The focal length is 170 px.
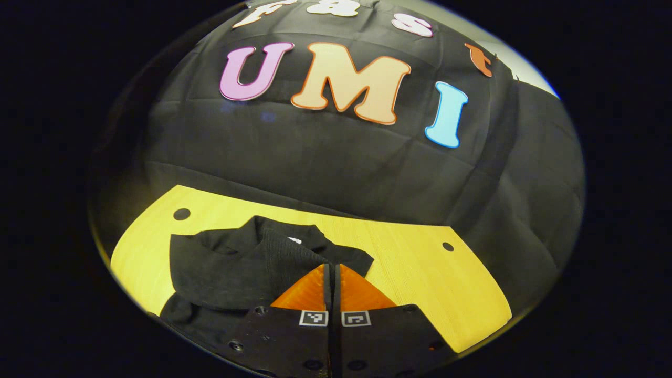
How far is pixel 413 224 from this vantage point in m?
0.61

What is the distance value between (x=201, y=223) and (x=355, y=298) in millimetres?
409

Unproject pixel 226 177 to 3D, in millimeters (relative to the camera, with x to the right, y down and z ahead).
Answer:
(-431, -60, 550)

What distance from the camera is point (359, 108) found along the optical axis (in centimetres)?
46.1

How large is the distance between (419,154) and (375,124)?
0.19 metres

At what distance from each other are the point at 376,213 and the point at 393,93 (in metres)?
0.50

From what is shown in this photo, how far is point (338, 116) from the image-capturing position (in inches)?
18.78

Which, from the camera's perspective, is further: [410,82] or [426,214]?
[426,214]

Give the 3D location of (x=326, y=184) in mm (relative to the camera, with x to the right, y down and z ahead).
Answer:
(-33, -28, 578)

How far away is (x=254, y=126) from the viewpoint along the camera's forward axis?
0.48 metres

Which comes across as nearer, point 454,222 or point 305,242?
point 305,242

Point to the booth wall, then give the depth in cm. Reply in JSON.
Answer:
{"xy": [326, 163], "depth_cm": 54.5}

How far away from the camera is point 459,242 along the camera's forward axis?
0.49 m

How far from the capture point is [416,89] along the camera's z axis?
426 mm

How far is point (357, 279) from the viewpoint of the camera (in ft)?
0.34

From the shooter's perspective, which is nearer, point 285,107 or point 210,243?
point 210,243

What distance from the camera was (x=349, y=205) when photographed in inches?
24.51

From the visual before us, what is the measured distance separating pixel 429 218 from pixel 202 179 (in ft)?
3.15
